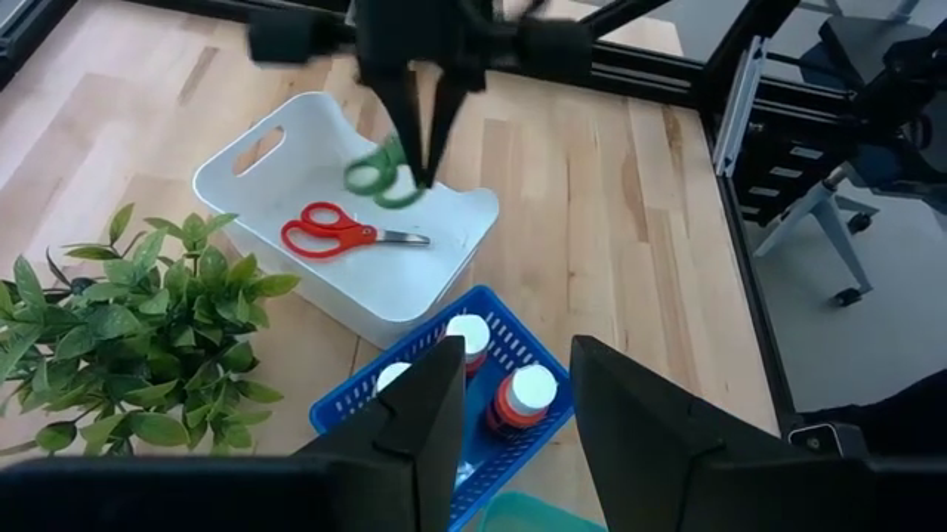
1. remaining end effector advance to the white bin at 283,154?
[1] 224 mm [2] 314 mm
[2]
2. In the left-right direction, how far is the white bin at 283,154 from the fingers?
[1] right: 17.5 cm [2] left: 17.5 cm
[2]
